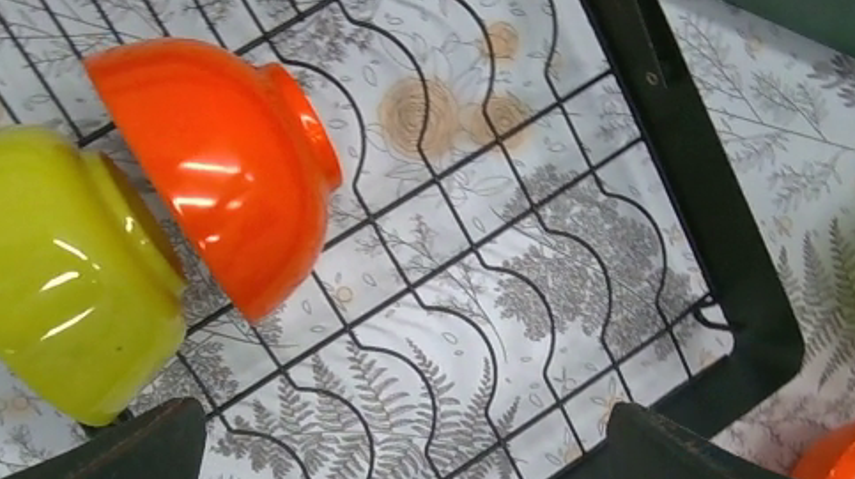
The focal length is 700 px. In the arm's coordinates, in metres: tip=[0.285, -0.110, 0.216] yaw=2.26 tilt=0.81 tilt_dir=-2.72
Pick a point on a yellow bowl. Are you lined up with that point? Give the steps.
Yellow bowl: at (32, 230)
Where the gripper would land if lowered straight down: (301, 331)
Offset right in the picture ≈ -0.091 m
Offset up in the picture ≈ 0.042 m
Picture right, in the arm's axes = (cos(yaw), sin(yaw)) = (cos(2.26), sin(2.26)) = (-0.636, 0.772)
Picture up, in the arm's axes = (-sin(yaw), cos(yaw)) = (-0.772, -0.636)
Move = offset right · picture right + offset up · picture up = -0.091 · (-0.636, 0.772) + 0.042 · (-0.772, -0.636) = (0.025, -0.097) m
Goal = tip + move = (0.285, -0.110) + (0.025, -0.097) = (0.310, -0.207) m
Length of the move = √(0.025² + (-0.097)²) = 0.100 m
Lined up (within 0.02 m)? 0.100 ≥ 0.02, so no
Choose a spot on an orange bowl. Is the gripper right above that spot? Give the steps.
Orange bowl: at (225, 135)
Where the gripper would land if lowered straight down: (301, 331)
Offset right in the picture ≈ -0.035 m
Offset up in the picture ≈ 0.073 m
Picture right, in the arm's axes = (cos(yaw), sin(yaw)) = (cos(2.26), sin(2.26)) = (-0.636, 0.772)
Picture up, in the arm's axes = (-sin(yaw), cos(yaw)) = (-0.772, -0.636)
Move = offset right · picture right + offset up · picture up = -0.035 · (-0.636, 0.772) + 0.073 · (-0.772, -0.636) = (-0.034, -0.073) m
Goal = tip + move = (0.285, -0.110) + (-0.034, -0.073) = (0.251, -0.183) m
Length of the move = √((-0.034)² + (-0.073)²) = 0.081 m
Lined up (within 0.02 m)? 0.081 ≥ 0.02, so no
